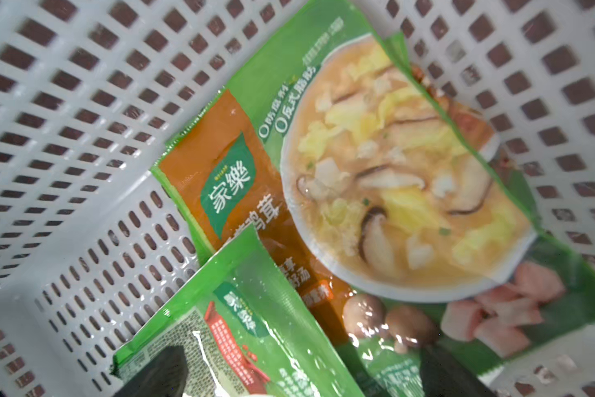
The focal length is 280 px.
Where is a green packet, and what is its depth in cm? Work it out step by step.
Location: (325, 154)
Edges: (228, 82), (517, 356)
Size in pixels = sqrt((517 - 228)^2 + (356 - 82)^2) = 398 px
Physical size: about 15.6 cm
Depth = focal length * physical size / size in pixels = 280 * 15.6 / 398 = 11.0 cm
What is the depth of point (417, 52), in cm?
11.8
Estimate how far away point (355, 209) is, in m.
0.106
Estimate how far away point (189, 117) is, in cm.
14.9
